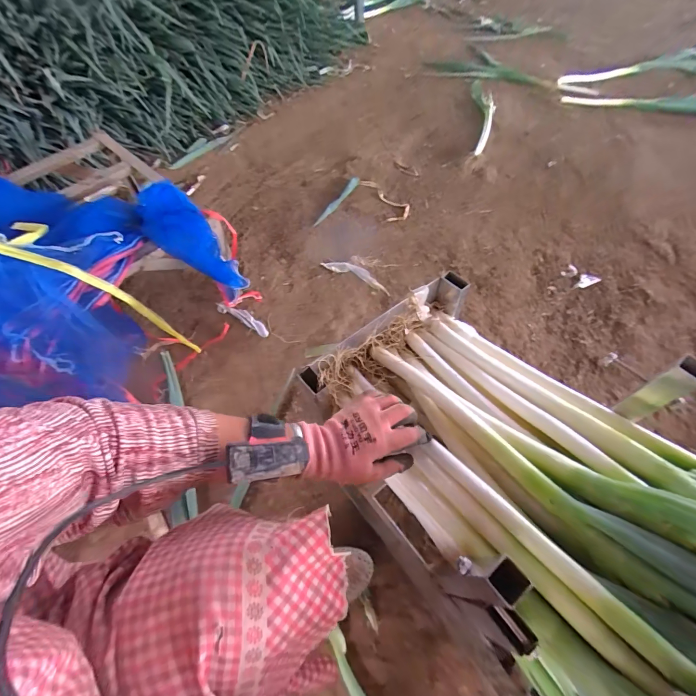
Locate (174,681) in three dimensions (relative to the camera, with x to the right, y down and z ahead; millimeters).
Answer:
(-109, 210, 219)

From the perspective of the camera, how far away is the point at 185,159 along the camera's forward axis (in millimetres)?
1349

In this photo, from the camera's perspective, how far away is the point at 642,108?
4.377ft

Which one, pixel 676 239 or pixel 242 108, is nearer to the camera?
pixel 676 239

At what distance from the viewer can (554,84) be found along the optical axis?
143.1 cm

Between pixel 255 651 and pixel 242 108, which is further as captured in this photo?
pixel 242 108

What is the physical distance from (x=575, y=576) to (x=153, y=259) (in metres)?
0.813

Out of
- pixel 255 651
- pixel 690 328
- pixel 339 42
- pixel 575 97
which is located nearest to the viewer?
pixel 255 651

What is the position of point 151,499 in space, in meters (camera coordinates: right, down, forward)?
(-0.170, 0.132, 0.302)

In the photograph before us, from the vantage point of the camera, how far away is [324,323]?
35.99 inches

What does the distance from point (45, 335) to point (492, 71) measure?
180.0 cm

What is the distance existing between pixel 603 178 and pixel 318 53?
1.247m

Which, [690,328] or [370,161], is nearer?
[690,328]

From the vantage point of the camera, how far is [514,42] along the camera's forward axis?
5.287 ft

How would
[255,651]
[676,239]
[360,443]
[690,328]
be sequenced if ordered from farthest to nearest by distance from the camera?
[676,239] → [690,328] → [360,443] → [255,651]

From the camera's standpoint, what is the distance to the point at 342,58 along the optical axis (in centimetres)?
166.9

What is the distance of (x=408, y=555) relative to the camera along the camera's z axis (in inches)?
18.15

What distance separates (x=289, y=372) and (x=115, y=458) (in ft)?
1.829

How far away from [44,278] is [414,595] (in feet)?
2.651

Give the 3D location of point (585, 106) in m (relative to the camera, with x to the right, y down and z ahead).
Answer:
(0.928, -0.944, 1.358)

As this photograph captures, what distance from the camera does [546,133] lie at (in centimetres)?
128.7

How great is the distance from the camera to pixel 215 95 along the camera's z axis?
1.363 meters

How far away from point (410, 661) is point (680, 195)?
4.756 feet
